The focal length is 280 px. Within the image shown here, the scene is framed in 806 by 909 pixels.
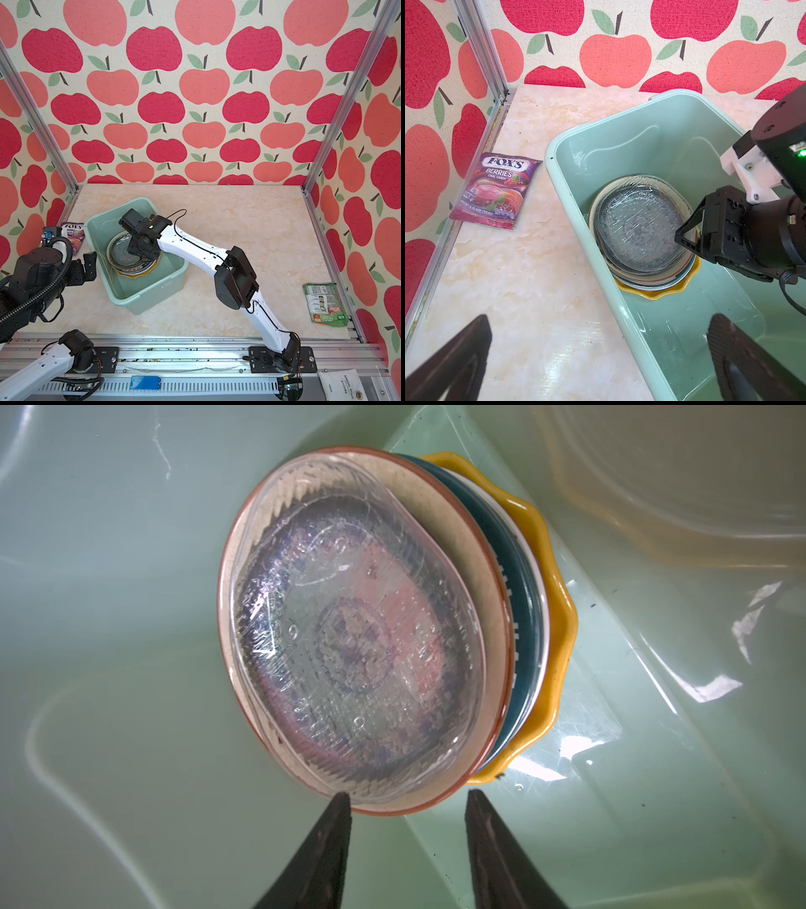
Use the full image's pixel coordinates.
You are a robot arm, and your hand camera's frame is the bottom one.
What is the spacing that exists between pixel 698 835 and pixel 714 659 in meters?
0.094

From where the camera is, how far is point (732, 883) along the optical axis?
152 mm

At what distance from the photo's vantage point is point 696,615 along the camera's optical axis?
13.9 centimetres

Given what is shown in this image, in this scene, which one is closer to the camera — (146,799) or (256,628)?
(146,799)

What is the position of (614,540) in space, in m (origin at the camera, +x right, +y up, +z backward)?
(0.107, 0.051, -0.146)

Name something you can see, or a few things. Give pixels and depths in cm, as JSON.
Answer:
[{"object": "cream brown-rimmed plate", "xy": [488, 667], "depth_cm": 12.5}, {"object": "yellow scalloped plate", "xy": [563, 649], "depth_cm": 14.1}]

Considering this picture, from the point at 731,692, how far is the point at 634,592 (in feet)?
0.208

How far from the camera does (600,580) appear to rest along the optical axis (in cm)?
15.1

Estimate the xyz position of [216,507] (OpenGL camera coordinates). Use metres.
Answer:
(-0.099, 0.066, -0.145)

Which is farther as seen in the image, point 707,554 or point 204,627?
point 204,627

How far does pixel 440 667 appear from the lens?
14.5 cm

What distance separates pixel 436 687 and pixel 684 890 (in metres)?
0.184

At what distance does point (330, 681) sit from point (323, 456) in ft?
0.377

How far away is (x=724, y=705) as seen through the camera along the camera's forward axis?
14.1 centimetres

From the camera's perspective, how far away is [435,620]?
0.142 m

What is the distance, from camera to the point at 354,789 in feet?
0.560

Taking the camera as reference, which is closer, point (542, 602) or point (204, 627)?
point (542, 602)

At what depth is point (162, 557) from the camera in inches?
5.92
